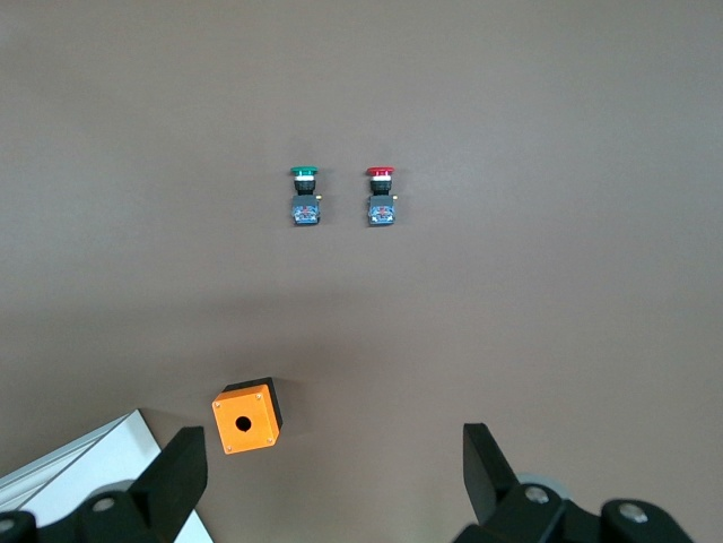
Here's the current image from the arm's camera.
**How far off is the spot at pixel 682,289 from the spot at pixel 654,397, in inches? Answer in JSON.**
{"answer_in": 6.6}

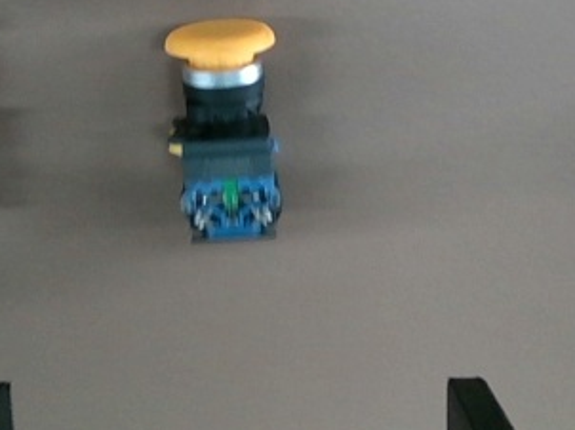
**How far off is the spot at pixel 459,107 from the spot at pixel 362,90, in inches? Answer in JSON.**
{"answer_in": 1.6}

